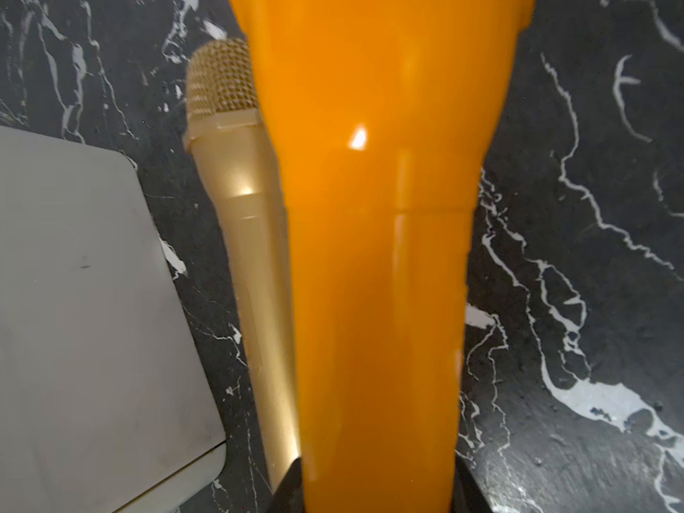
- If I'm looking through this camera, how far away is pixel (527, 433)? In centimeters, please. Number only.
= 12.8
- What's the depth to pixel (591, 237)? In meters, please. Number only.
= 0.116
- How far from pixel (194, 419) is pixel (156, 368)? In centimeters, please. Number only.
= 3.1
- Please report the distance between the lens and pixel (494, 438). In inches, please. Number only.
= 5.3
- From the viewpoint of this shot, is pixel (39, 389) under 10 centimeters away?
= no
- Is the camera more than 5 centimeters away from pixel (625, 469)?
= yes
